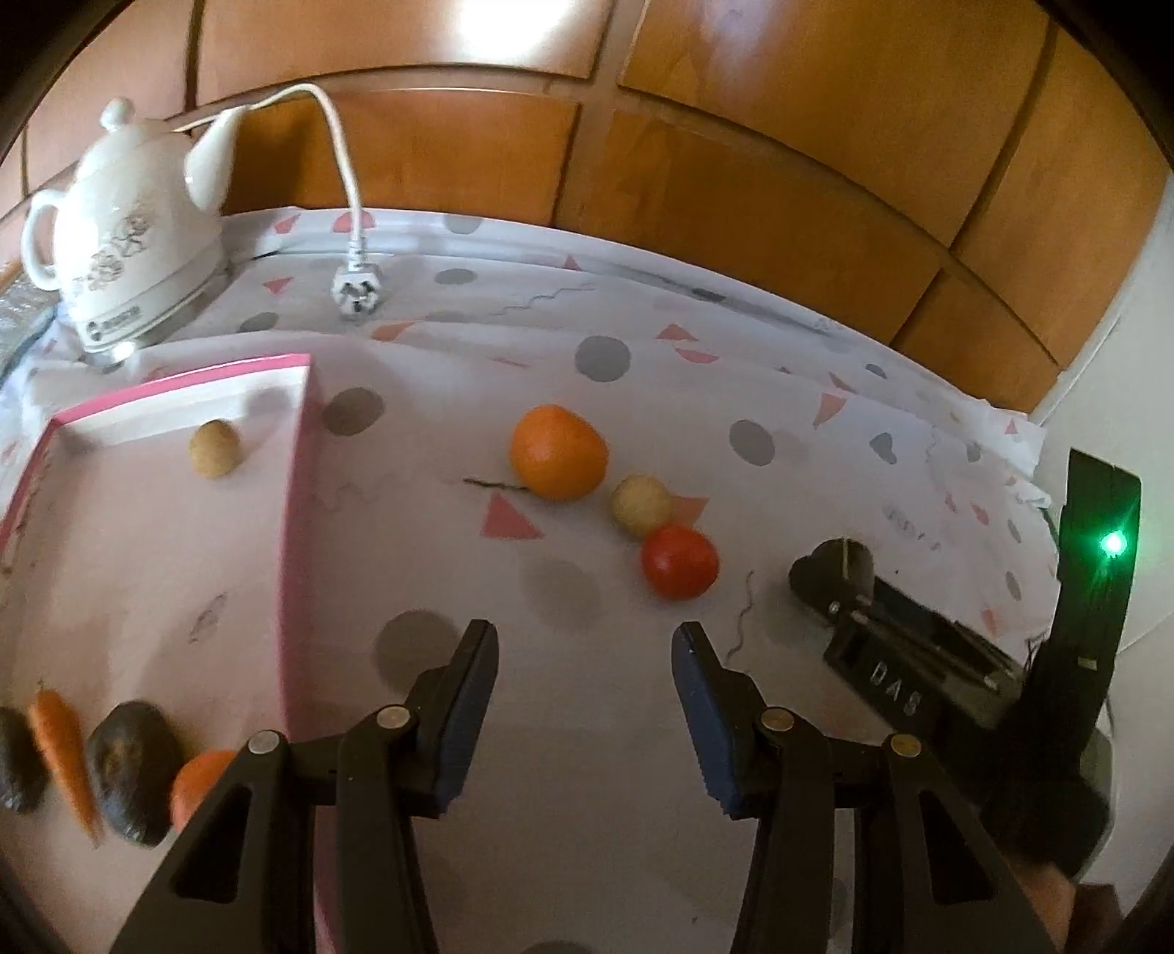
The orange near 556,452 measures 4cm across.
